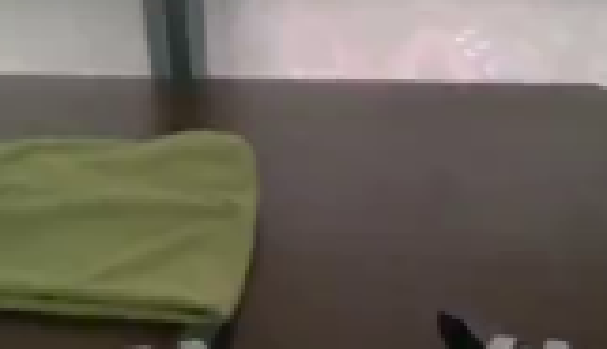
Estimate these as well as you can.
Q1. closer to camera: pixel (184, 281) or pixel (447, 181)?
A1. pixel (184, 281)

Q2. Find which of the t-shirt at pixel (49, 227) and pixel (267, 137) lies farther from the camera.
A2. pixel (267, 137)

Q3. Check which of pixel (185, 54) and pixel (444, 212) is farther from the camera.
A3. pixel (185, 54)

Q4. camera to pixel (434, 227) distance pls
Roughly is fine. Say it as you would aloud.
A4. forty-five centimetres

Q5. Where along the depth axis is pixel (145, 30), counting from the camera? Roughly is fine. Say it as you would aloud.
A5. ninety-five centimetres

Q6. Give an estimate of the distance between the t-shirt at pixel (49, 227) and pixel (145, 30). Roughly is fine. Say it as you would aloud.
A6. sixty centimetres

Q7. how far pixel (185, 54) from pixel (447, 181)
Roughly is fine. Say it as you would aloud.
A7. fifty-nine centimetres

